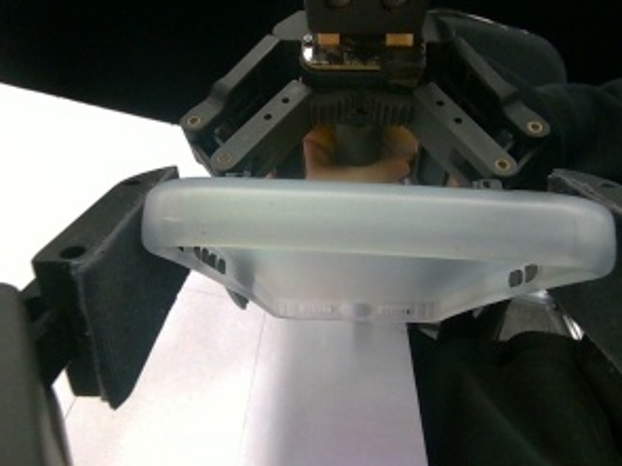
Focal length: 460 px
**depth from camera for point (224,374)
Report lengths in centimetres. Leave out the unit.**
28.6

**depth from camera for point (17,47)
Report lengths in centimetres. Leave out the unit.**
130.9

**depth from camera for point (496,380)
Report lengths in centimetres. Leave out the unit.**
33.8

